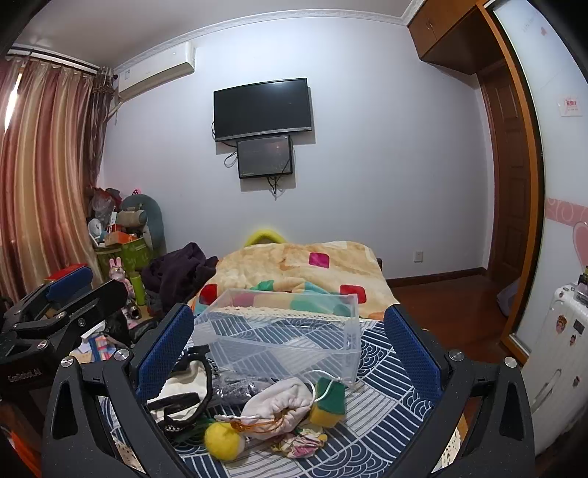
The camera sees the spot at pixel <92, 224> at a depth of 1.46 meters.
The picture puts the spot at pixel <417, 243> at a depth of 1.69 meters.
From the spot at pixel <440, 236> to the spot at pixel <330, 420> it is 1.97 meters.
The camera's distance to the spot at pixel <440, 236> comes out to 1.66 meters.
